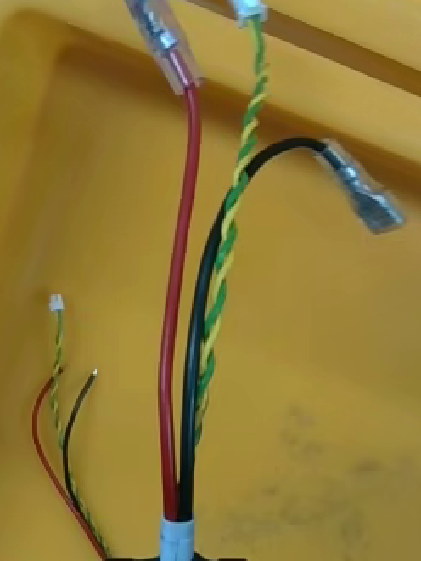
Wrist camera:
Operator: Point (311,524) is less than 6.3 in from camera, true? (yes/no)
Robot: No
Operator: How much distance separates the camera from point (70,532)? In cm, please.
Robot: About 27.6 cm.
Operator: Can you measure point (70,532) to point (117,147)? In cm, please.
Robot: I get 15.8 cm.
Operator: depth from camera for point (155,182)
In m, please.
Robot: It's about 0.235 m away.
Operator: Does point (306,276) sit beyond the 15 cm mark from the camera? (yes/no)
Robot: Yes
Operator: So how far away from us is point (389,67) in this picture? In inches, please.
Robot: Roughly 6.6 in from the viewpoint.
